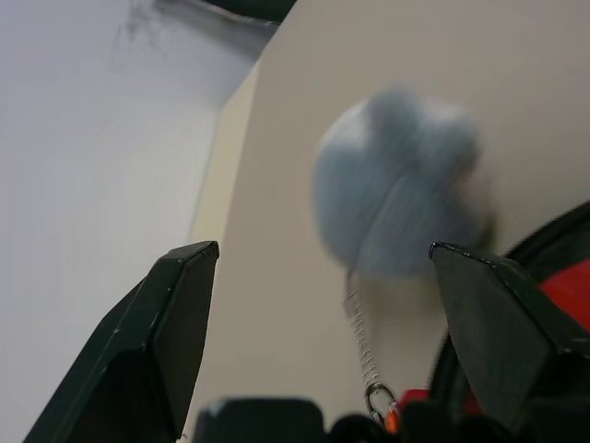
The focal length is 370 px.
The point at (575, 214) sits 119 millimetres from the camera.
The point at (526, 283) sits 72 millimetres from the camera.
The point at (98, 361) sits 58 millimetres from the camera.
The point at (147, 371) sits 60 millimetres from the camera.
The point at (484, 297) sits 78 millimetres from the camera.
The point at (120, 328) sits 62 millimetres from the camera.
